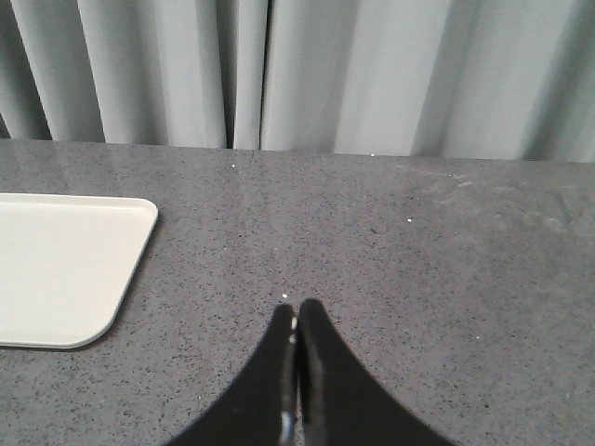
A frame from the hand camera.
(1) Find the distance between the spot at pixel (399, 129) and the camera. Reply in plain English.
Solution: Roughly 70.2 centimeters from the viewpoint.
(2) What distance separates the spot at pixel (585, 226) from the camera? Reply in plain English.
Solution: Around 58.6 centimeters.
(3) What's the camera depth reading for the spot at pixel (136, 353)? Reply in plain English.
Solution: Roughly 40.9 centimeters from the viewpoint.
(4) Tell me the distance between the spot at pixel (136, 353) and the spot at pixel (28, 283). Reply in plain English.
Solution: Somewhere around 15.2 centimeters.
